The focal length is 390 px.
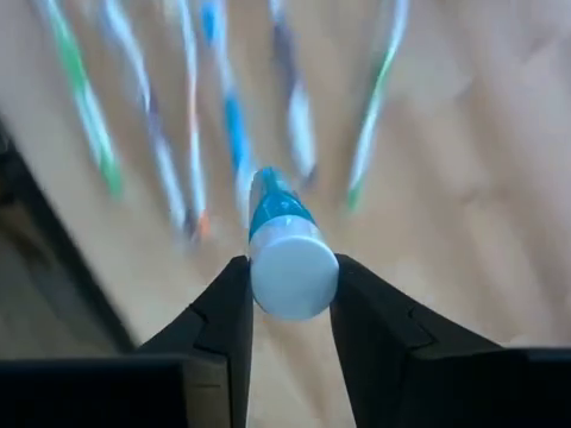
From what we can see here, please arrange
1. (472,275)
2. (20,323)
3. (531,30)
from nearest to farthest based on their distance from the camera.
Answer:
1. (531,30)
2. (472,275)
3. (20,323)

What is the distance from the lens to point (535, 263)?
340mm

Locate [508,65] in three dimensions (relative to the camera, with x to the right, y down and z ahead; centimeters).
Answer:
(16.5, -11.0, 29.5)

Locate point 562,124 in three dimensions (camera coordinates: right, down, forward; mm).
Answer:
(214, -70, 311)

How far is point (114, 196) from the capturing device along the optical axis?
29.1 cm

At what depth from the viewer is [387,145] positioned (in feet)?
0.993

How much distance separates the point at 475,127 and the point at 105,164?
285 mm

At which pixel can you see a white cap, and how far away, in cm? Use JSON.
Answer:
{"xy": [290, 258], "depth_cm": 9.4}

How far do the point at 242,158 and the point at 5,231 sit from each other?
45.5 centimetres

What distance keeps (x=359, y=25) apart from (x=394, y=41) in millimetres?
28

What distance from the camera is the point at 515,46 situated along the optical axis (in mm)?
292

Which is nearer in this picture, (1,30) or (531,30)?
(1,30)

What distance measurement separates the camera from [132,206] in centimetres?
29.5

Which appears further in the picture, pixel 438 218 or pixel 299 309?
pixel 438 218

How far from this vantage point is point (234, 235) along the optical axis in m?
0.308

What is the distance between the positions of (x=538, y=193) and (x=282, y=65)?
23.0 centimetres

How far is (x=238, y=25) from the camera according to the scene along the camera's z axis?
272mm

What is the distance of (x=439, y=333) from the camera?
6.6cm
